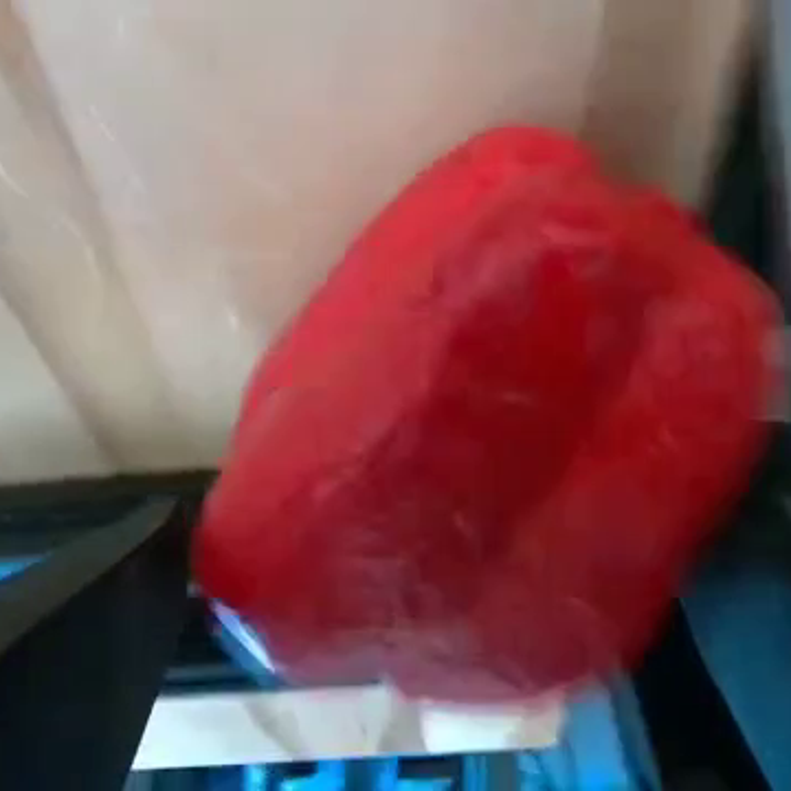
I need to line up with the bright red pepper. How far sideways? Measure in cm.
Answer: Right 0.5 centimetres.
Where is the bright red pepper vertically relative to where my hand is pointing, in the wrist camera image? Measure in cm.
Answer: Up 2.4 centimetres.
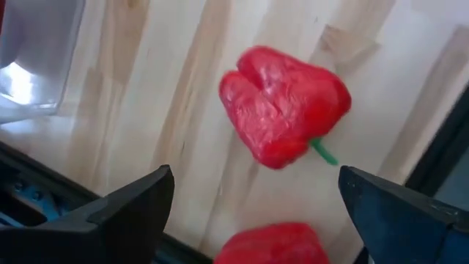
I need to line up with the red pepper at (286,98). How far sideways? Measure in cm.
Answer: Right 1.5 centimetres.
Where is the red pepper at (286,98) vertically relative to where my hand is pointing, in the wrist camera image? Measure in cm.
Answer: Up 3.2 centimetres.
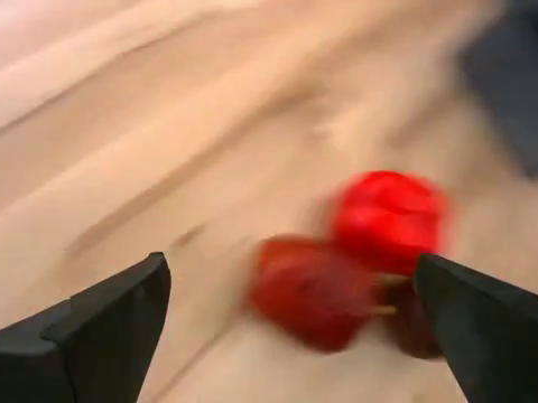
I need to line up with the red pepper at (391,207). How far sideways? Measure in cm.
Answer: Right 8.1 centimetres.
